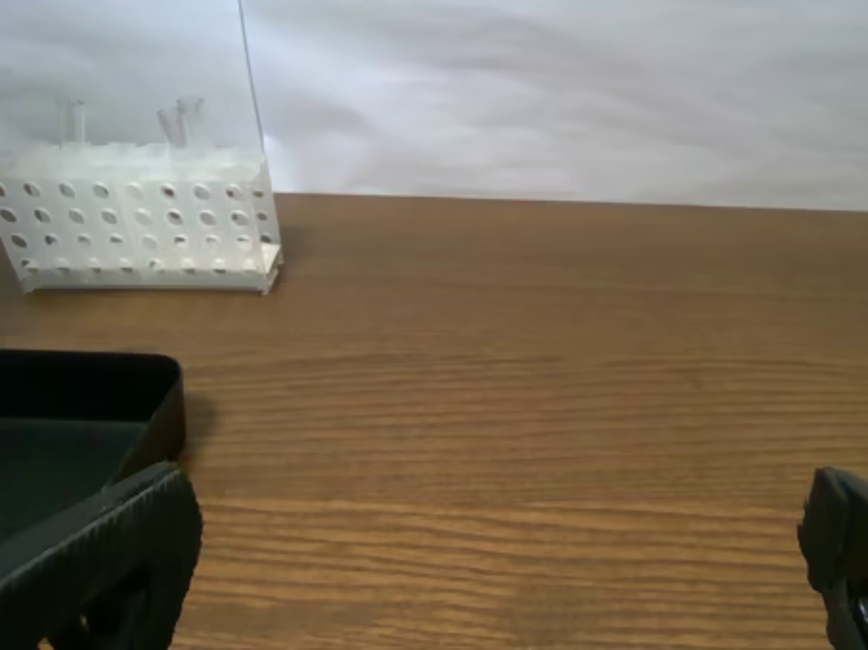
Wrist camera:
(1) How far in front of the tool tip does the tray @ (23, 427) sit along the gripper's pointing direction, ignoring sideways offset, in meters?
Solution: 0.189 meters.
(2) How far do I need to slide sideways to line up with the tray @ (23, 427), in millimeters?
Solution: Left: 261 millimeters.
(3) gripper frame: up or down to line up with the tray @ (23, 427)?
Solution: Down.
